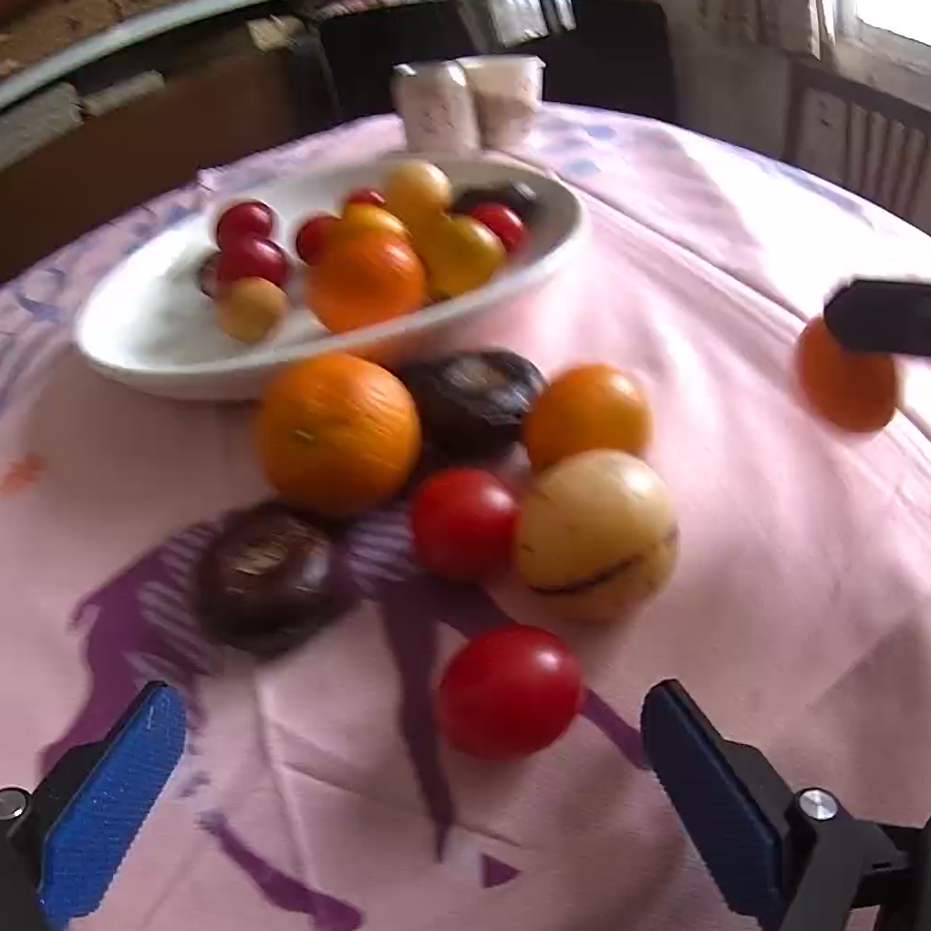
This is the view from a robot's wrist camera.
Prompt: How wide do my fingers need to spread to hold the red tomato at (508, 694) in inches? Return JSON.
Response: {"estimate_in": 1.2}

Prompt: Determine the physical width of the large orange at (336, 422). I need it in inches. Return JSON.
Response: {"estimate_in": 1.8}

Prompt: Of the large orange at (336, 422) and the red tomato at (508, 694), which lies nearer to the camera? Return JSON.
Response: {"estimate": "red tomato"}

